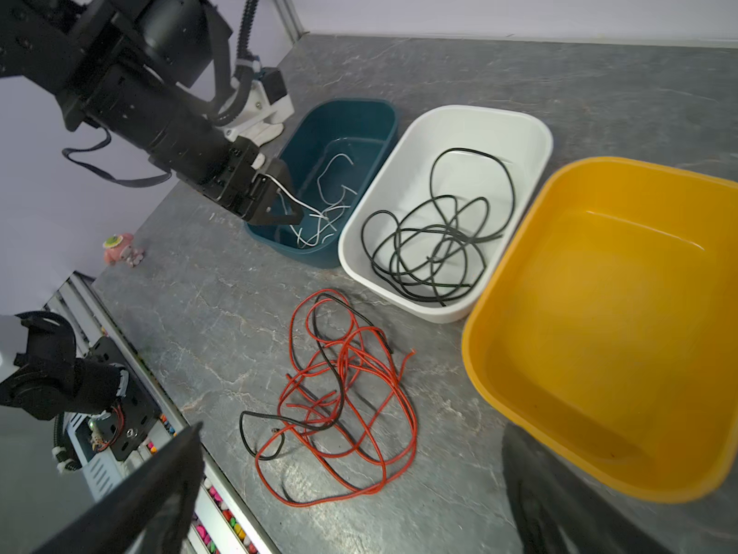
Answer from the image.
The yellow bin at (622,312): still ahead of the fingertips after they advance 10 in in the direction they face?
No
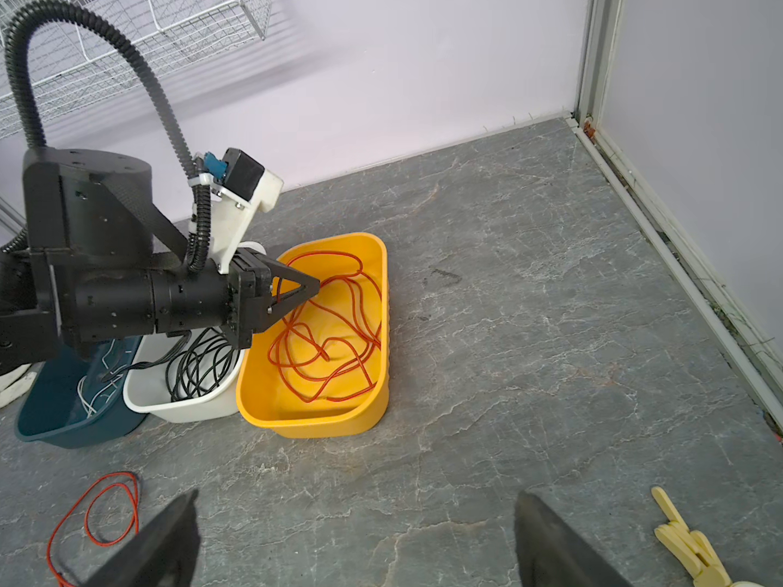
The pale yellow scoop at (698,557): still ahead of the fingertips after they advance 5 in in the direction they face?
No
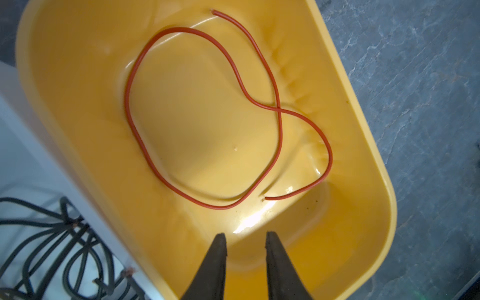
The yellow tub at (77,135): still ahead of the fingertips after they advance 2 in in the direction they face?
No
